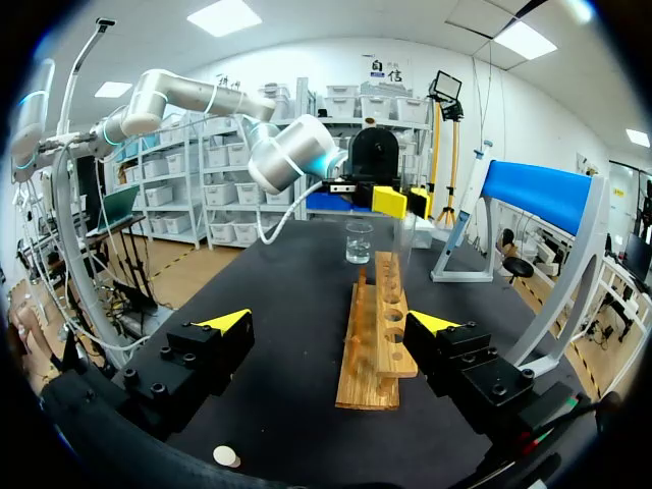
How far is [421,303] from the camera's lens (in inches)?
13.99

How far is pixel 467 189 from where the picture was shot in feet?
1.065

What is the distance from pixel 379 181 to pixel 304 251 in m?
0.348

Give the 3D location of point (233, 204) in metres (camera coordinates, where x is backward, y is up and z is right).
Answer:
(-2.131, 0.371, -1.037)

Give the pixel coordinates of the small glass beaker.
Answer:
[359,243]

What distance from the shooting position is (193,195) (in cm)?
244.6

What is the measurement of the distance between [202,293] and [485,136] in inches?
116.50

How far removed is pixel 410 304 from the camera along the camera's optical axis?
355mm

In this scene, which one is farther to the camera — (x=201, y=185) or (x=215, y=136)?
(x=215, y=136)

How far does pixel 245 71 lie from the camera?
6.592ft

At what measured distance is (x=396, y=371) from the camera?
5.62 inches

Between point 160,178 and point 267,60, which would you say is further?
point 160,178

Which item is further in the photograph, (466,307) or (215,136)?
(215,136)

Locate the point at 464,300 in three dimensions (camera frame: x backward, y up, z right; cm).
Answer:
(-34.9, -12.0, 26.1)

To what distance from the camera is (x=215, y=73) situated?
203.4 centimetres

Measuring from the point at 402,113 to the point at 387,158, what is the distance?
1.728m

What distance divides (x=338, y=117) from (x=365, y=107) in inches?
10.20

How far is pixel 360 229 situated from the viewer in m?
0.488
